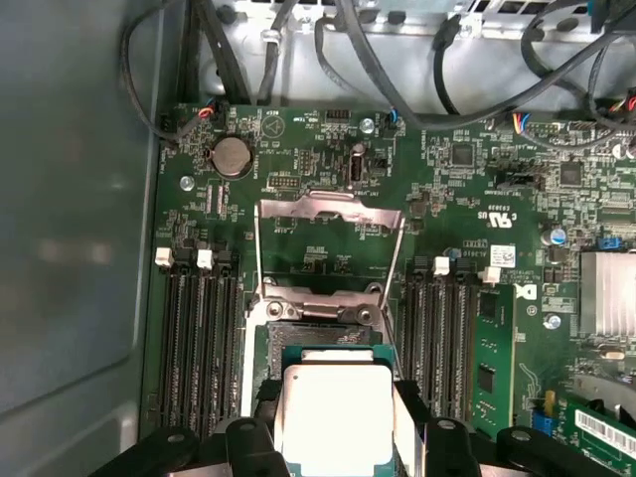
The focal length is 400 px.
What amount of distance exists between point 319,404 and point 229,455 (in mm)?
65

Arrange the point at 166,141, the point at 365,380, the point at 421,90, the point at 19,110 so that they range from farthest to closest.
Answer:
the point at 421,90
the point at 166,141
the point at 365,380
the point at 19,110

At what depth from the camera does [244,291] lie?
206 millimetres

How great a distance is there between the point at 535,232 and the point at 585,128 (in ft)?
0.207

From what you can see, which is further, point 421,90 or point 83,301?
point 421,90

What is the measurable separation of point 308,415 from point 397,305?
77 mm

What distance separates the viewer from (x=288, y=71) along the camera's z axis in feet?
0.752

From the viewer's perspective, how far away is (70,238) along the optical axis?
14.4cm

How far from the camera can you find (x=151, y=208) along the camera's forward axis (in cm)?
20.8

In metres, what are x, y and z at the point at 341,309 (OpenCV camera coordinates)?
(0.013, 0.033, 0.198)

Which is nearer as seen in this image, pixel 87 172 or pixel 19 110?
pixel 19 110

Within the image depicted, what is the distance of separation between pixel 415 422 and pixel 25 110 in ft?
0.498

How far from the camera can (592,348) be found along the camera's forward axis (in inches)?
7.95

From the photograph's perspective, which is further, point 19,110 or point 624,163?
point 624,163

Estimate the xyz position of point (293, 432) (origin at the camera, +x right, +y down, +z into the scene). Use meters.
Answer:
(-0.009, 0.075, 0.155)

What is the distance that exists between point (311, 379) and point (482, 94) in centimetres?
18.4

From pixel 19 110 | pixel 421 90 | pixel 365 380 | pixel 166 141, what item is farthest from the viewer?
pixel 421 90

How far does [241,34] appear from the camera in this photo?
0.233 meters

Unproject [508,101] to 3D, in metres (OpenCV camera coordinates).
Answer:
(0.099, -0.073, 0.202)

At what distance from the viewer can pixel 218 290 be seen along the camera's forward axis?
0.204 meters

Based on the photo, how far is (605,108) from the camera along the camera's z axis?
0.207m

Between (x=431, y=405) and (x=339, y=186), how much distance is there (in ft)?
0.402

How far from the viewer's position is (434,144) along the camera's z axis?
0.692ft
